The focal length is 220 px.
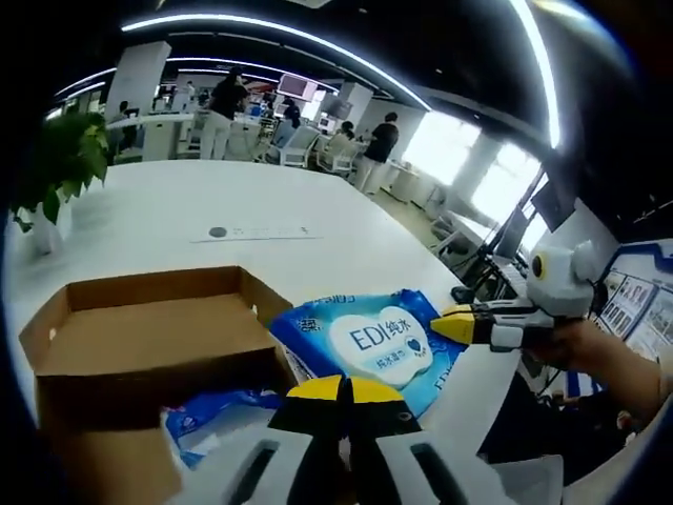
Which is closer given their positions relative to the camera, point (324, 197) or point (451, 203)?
point (324, 197)

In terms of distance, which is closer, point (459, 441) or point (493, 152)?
point (459, 441)

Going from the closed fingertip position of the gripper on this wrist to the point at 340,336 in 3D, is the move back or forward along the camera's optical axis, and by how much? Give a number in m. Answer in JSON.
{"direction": "forward", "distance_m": 0.024}

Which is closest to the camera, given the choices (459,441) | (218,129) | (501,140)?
(459,441)

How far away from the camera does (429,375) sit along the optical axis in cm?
16.0

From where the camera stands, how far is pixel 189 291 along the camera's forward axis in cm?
24.3

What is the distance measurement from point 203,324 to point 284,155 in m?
2.470

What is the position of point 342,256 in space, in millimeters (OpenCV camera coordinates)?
(-13, -43, 512)

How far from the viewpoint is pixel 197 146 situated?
186.7cm

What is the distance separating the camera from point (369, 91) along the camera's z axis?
4333 mm

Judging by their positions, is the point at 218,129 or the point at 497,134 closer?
the point at 218,129

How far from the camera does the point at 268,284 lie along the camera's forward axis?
35.5cm

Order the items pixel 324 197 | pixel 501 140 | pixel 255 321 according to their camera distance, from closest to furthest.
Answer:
pixel 255 321 < pixel 324 197 < pixel 501 140

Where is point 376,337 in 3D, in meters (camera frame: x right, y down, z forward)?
(0.022, 0.047, 0.163)

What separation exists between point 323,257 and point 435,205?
4.326 metres

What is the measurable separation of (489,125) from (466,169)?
1161 millimetres

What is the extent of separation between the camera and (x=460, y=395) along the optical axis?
320mm

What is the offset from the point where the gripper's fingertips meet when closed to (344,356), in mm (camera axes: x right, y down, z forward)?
(0, 2, 12)

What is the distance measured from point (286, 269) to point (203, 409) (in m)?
0.296

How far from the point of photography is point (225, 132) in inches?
72.27

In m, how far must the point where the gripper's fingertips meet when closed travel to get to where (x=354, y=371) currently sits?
0.015

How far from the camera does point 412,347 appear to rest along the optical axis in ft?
0.569

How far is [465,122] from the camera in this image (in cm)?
333.7

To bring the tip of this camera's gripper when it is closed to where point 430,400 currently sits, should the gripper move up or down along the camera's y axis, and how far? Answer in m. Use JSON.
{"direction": "down", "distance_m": 0.045}

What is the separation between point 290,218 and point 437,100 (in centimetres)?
521.3

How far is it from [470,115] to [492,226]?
245.3 centimetres

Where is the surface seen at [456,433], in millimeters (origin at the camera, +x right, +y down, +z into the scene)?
(174, 254, 254)
